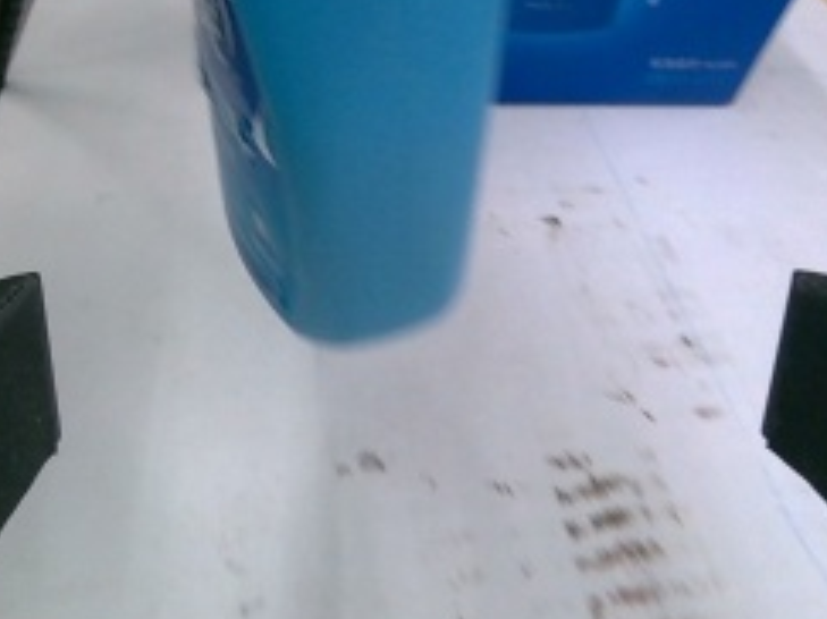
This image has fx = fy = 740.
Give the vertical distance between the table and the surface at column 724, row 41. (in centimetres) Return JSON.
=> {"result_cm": 4.1}
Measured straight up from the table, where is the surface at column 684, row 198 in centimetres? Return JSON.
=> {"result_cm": 0.0}
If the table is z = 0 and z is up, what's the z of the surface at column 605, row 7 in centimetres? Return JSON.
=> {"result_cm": 5.9}
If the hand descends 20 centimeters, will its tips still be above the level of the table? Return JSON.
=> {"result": false}
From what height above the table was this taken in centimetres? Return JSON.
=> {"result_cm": 22.9}
